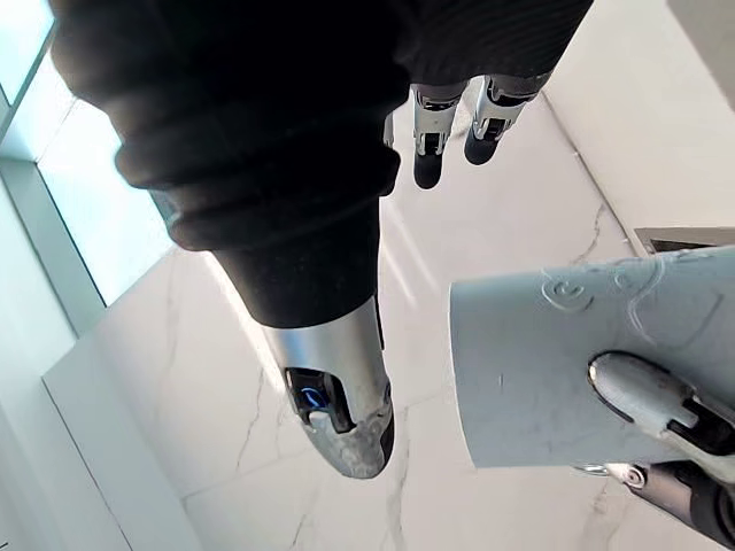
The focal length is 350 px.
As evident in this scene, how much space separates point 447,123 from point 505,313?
11.7cm

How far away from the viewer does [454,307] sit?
0.376 ft

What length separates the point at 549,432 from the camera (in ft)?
0.336

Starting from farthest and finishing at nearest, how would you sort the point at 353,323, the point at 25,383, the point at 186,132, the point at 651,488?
the point at 25,383, the point at 651,488, the point at 353,323, the point at 186,132

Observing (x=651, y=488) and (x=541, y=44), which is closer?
(x=541, y=44)

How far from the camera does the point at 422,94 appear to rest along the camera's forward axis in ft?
0.466

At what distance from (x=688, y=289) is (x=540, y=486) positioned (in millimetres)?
905

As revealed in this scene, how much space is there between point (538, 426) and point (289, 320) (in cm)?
8.4

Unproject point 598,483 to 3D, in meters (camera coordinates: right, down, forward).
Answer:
(0.514, 0.423, 0.749)

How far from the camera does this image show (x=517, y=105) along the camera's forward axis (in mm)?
147

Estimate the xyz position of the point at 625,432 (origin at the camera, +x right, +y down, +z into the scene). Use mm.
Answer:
(64, 35, 84)

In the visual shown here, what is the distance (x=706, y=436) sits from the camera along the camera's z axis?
8.6 centimetres

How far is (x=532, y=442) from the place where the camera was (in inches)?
4.14

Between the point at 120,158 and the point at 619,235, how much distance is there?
2.676 feet

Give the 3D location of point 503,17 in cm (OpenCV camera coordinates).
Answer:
(3.1, -5.8, 7.5)

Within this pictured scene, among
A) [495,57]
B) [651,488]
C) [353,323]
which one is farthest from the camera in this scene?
[651,488]

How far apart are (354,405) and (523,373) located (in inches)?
2.16

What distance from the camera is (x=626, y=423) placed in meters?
0.083

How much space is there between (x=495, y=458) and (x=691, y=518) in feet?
0.429

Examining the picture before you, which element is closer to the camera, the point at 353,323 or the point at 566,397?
the point at 353,323

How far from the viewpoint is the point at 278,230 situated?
0.179ft

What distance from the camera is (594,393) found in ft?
0.289

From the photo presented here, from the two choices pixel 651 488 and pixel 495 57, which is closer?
pixel 495 57
